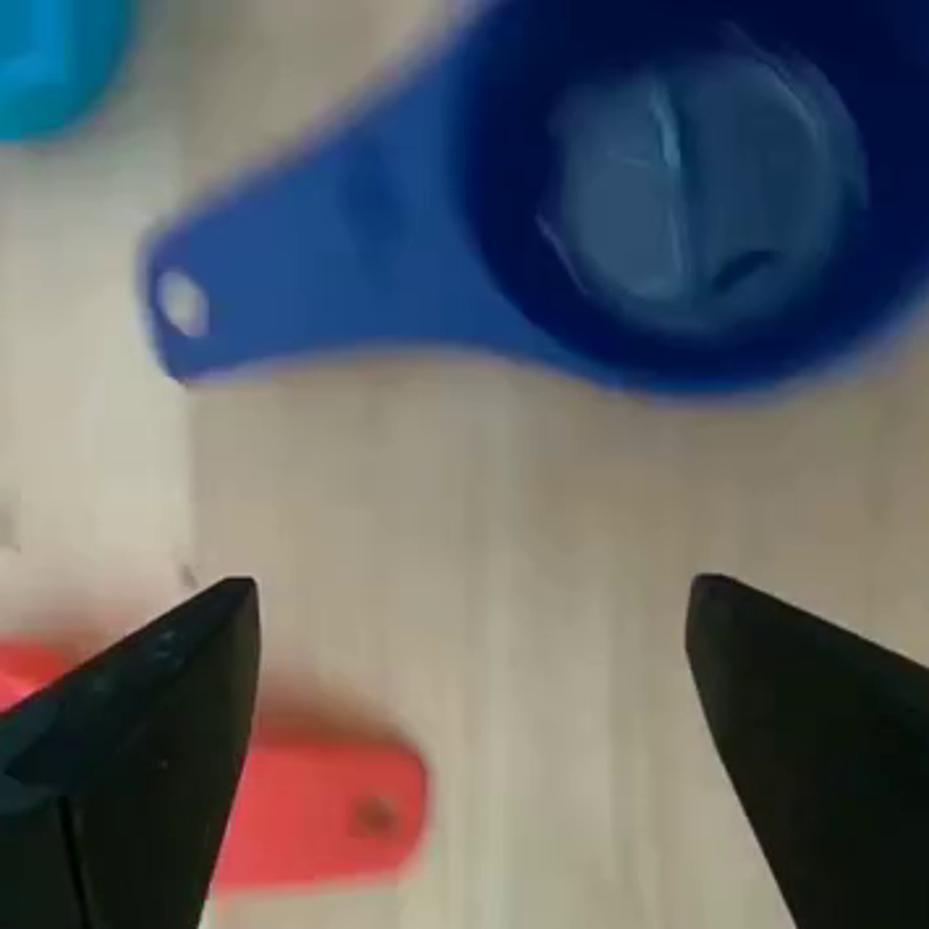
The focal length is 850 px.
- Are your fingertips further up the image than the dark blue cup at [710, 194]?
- No
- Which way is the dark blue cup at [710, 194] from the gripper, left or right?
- Right
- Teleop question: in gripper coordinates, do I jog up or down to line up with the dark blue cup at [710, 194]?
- Up
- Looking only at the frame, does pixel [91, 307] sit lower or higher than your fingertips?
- Higher
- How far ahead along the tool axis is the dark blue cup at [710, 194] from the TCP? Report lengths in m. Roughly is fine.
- 0.07 m
